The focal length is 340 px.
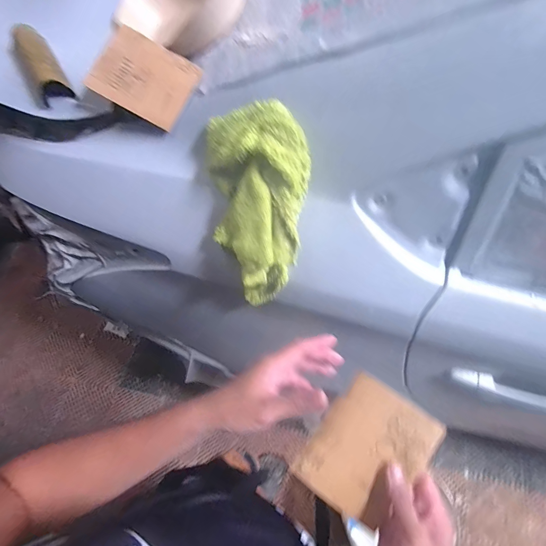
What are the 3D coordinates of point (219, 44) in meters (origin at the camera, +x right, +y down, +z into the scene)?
(-0.083, -0.352, 0.517)

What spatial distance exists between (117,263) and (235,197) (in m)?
0.33

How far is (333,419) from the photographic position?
39.0cm

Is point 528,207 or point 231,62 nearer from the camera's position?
point 528,207

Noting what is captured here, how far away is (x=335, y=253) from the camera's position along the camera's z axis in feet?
1.70

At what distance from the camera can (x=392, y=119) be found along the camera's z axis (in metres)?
0.41

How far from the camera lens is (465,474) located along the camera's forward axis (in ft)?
3.90

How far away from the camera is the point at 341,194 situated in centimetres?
46.9

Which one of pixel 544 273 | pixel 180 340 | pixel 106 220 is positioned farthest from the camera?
pixel 180 340

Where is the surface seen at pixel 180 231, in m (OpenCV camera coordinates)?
(-0.150, -0.067, 0.543)

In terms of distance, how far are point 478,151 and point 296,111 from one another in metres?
0.23

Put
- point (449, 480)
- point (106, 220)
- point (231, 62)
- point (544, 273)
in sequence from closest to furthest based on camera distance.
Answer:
point (544, 273) < point (231, 62) < point (106, 220) < point (449, 480)

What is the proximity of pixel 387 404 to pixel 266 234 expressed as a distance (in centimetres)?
25.4

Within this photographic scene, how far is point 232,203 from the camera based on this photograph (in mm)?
471

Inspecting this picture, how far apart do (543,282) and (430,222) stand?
0.17 m

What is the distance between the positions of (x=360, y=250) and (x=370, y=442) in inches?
10.24

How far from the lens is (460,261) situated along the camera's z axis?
461mm

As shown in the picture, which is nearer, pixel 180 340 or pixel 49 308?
pixel 180 340

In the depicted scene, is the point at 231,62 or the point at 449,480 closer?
the point at 231,62

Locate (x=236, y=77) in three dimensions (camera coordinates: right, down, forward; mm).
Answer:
(-51, -275, 471)

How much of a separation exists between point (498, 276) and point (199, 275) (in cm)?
44.7

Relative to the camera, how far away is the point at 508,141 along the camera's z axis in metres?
0.37

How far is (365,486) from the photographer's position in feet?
1.19
